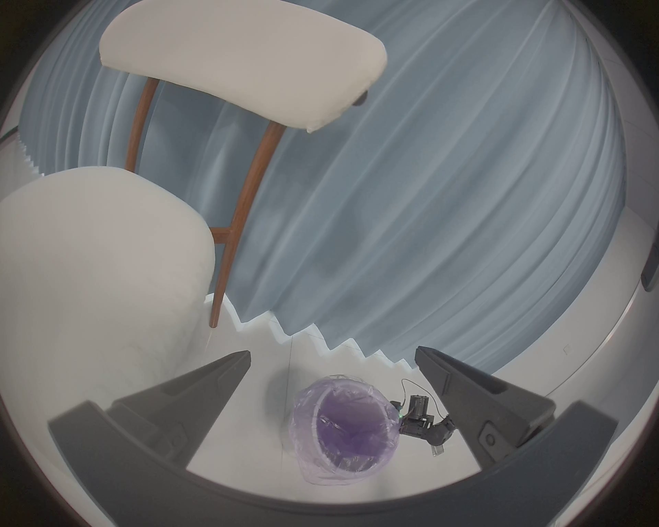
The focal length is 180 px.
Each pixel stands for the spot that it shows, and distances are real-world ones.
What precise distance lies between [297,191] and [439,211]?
400mm

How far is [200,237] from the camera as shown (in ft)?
0.701

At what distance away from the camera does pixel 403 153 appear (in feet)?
1.156

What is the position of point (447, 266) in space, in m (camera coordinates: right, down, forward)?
(0.437, 0.009, 0.588)

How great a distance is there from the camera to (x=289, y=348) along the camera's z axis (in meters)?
0.643

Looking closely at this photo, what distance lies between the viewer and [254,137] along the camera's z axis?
0.299m

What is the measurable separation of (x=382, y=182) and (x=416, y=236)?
0.689ft

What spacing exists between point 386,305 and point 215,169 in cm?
59.8

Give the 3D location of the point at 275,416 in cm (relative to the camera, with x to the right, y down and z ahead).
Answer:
(-16.5, 46.2, 42.1)

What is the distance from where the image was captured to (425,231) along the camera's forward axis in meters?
0.487

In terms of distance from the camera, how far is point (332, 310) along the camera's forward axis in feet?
2.306

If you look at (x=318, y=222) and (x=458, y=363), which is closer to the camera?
(x=458, y=363)

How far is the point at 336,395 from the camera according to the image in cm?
36.3

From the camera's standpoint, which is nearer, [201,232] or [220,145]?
[201,232]

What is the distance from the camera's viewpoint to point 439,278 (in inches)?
23.87

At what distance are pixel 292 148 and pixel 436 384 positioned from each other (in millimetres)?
452

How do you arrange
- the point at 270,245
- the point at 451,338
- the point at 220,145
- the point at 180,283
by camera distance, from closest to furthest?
the point at 180,283
the point at 220,145
the point at 270,245
the point at 451,338

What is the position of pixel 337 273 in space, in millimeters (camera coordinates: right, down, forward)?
(21, 26, 484)

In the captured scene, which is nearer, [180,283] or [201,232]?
[180,283]

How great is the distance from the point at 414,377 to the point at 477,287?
666 millimetres

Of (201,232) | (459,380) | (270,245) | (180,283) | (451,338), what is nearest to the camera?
(459,380)

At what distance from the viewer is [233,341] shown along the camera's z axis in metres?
0.529

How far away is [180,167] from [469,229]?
0.783 meters
